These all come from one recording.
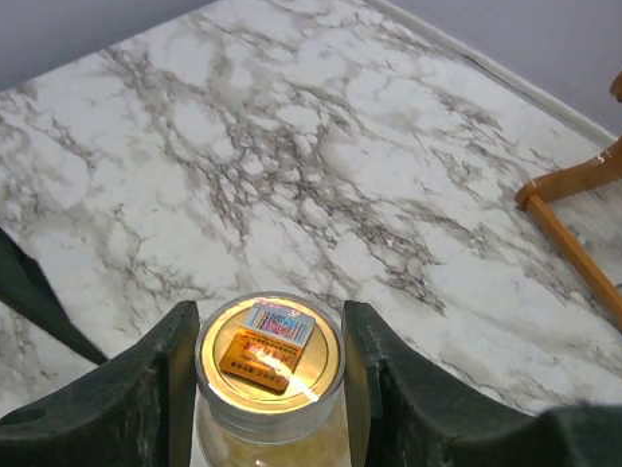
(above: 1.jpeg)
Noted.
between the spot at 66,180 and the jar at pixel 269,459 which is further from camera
The spot at 66,180
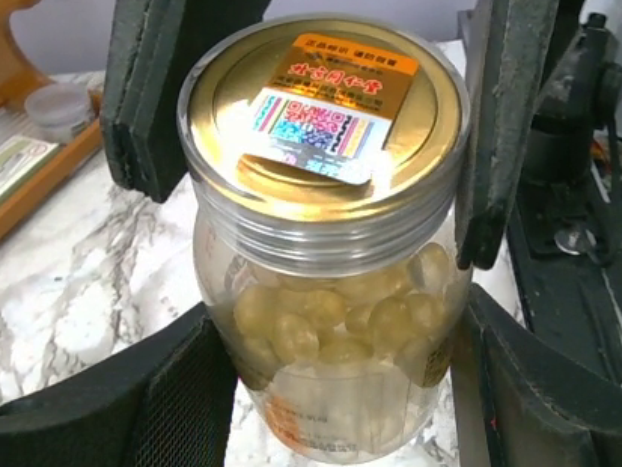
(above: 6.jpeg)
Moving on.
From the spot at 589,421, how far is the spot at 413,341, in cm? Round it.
About 3 centimetres
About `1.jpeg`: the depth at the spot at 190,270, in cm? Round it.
About 50 centimetres
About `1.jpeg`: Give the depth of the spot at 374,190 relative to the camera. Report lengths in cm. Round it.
About 57 centimetres
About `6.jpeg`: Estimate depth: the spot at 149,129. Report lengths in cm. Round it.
About 8 centimetres
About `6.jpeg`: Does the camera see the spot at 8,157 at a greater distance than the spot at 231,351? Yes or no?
Yes
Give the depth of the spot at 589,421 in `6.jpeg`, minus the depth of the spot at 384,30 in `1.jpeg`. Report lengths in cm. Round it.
-69 centimetres
